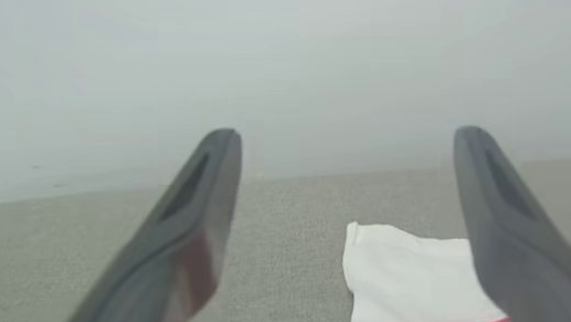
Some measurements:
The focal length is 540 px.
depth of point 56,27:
26.1 in
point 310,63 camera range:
26.2 in
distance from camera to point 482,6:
24.5 in
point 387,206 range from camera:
18.4 in
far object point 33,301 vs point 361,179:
point 361,179
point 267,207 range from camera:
19.0 in
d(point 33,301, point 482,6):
21.3 in
